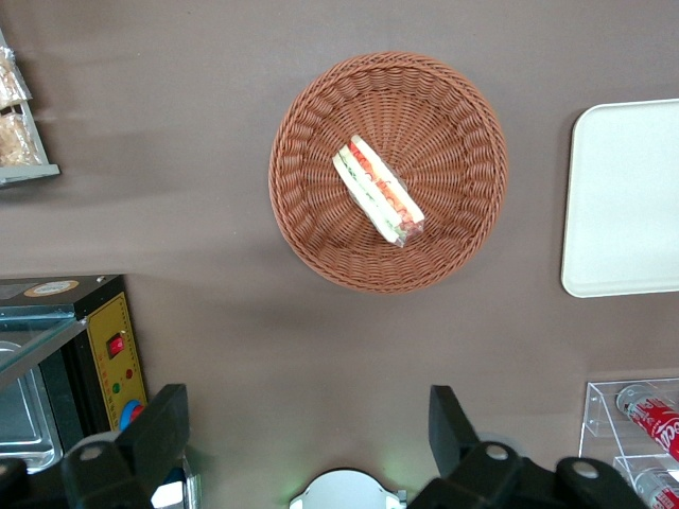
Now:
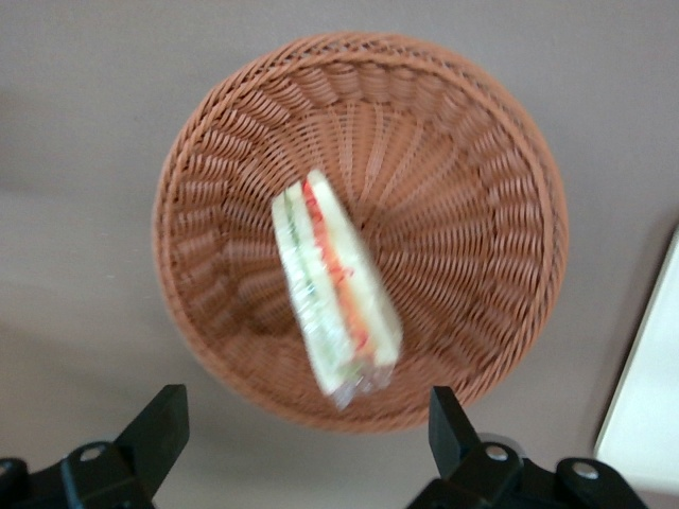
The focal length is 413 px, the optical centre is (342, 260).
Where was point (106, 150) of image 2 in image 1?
[224, 152]
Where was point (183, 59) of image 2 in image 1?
[262, 89]
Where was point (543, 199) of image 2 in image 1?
[486, 123]
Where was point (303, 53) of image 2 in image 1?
[340, 71]
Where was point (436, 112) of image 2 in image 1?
[416, 88]
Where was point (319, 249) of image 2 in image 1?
[368, 175]
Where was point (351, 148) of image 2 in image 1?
[371, 120]
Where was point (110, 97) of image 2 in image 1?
[223, 120]
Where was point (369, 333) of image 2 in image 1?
[407, 209]
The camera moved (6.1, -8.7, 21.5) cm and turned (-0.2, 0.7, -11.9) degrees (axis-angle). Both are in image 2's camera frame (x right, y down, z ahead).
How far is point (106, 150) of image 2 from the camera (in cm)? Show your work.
In image 1: (224, 152)
Lens distortion: small
With the camera's turn undone = (224, 152) rotated by (0.2, -0.7, 11.9) degrees = (244, 127)
Disparity in x = 244 - 106 = 138 px
Pixels from centre = 244 - 342 = -98 px
Depth = (focal length · move right - pixels from centre · move ahead) / disparity = (413 · 6.1 - (-98) · 21.5) / 138 = (2519.3 - (-2107)) / 138 = 4626.3 / 138 = 33.5 cm
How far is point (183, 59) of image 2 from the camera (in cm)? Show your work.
In image 1: (262, 89)
Lens distortion: small
With the camera's turn undone = (262, 89) rotated by (0.2, -0.7, 11.9) degrees = (294, 74)
Disparity in x = 294 - 183 = 111 px
Pixels from centre = 294 - 342 = -48 px
Depth = (focal length · move right - pixels from centre · move ahead) / disparity = (413 · 6.1 - (-48) · 21.5) / 111 = (2519.3 - (-1032)) / 111 = 3551.3 / 111 = 32.0 cm
